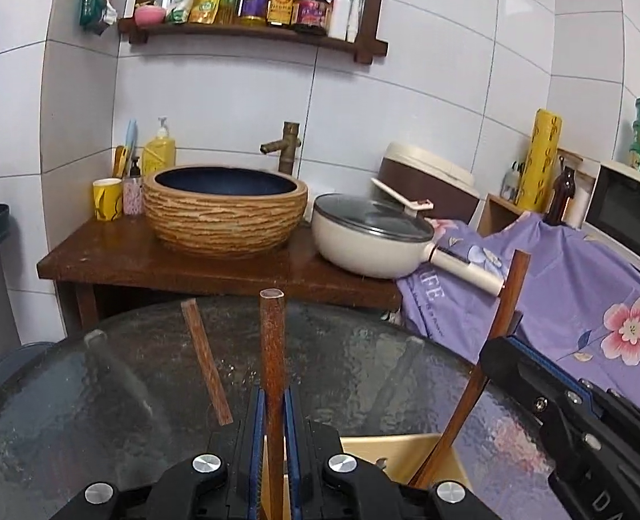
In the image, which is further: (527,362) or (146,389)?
(146,389)

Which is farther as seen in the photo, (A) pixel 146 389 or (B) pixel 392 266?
(B) pixel 392 266

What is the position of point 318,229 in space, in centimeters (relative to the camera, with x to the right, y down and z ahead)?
(-0.2, -6.6, 76.2)

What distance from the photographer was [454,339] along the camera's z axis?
2.335 ft

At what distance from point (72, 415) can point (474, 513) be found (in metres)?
0.410

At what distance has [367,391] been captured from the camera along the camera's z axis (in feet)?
1.470

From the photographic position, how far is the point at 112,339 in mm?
428

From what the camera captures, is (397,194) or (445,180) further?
(445,180)

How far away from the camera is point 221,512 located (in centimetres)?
5.9

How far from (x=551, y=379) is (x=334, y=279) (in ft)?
2.065

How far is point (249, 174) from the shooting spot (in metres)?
0.951

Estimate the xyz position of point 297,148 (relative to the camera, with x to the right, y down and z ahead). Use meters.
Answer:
(-0.062, -0.342, 1.037)

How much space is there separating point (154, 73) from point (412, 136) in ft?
2.699

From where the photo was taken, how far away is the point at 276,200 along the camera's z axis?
0.687 metres

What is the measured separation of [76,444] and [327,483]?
34.7 centimetres

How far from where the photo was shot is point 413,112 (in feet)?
3.419

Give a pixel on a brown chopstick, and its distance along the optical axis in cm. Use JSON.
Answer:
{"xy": [274, 379], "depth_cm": 11.2}

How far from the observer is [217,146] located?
0.991 metres

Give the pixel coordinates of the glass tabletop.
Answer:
(60, 424)
